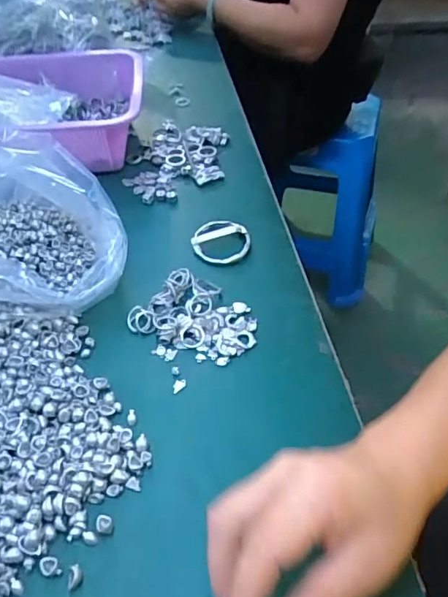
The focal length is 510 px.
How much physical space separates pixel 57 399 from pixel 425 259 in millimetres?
1325

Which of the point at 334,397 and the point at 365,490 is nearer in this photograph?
the point at 365,490

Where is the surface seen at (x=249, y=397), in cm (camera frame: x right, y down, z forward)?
(2.0, 8.0, 40.6)

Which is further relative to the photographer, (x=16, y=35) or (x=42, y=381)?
(x=16, y=35)

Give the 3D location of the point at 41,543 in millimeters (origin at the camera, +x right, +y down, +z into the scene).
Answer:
(-116, 156, 320)

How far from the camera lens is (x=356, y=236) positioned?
1315 millimetres

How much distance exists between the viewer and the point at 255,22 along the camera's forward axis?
828 mm

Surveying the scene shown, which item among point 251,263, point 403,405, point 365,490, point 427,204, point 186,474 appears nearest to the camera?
point 365,490

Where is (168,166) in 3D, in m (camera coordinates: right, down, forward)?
(-0.069, -0.163, 0.631)

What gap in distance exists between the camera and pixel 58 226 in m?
0.499

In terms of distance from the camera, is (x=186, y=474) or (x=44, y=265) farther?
(x=44, y=265)

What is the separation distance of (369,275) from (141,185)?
919mm

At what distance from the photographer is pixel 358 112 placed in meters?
1.091

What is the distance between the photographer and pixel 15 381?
39.7 cm

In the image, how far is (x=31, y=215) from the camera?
495 mm

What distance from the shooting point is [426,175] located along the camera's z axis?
163.1 centimetres

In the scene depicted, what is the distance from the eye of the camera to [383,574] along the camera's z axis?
0.235 metres

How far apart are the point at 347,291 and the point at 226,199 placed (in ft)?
2.748

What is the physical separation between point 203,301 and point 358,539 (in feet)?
0.888

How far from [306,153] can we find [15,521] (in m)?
0.964

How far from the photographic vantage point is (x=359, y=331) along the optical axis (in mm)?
1327

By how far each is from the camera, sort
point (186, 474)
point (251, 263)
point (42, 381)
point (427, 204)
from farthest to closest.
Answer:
point (427, 204) > point (251, 263) > point (42, 381) > point (186, 474)

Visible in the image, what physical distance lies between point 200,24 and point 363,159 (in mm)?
482
